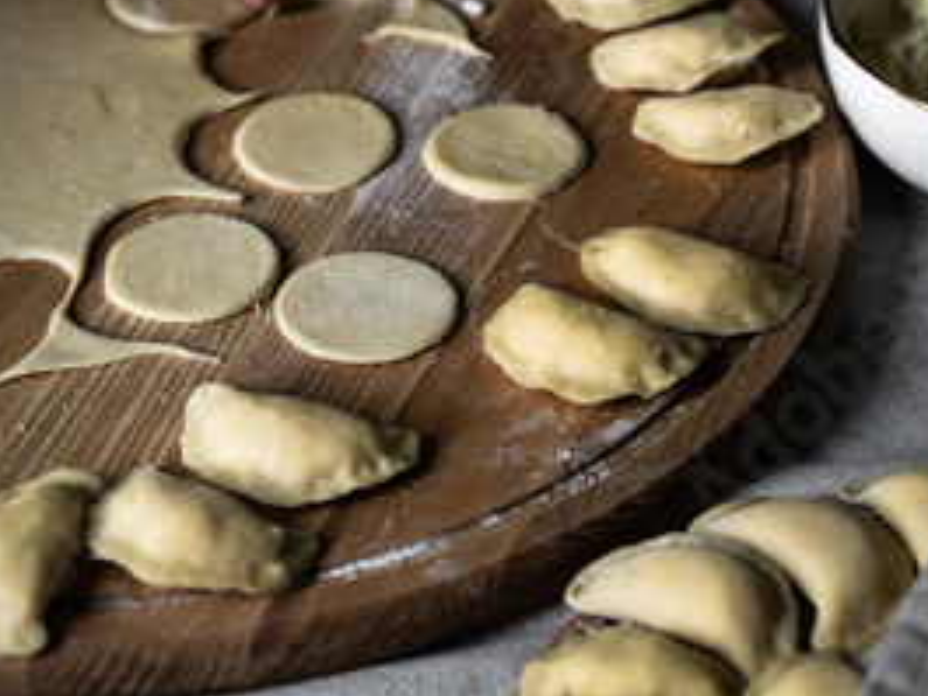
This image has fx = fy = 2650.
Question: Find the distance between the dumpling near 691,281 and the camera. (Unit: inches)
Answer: 34.4

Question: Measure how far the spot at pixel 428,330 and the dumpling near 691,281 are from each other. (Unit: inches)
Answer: 3.5

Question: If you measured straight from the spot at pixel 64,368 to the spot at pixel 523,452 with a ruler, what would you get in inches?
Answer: 6.0

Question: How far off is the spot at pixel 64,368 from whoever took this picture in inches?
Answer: 33.9

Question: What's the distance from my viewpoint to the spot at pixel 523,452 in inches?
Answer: 32.9

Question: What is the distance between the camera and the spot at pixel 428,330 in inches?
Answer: 34.4

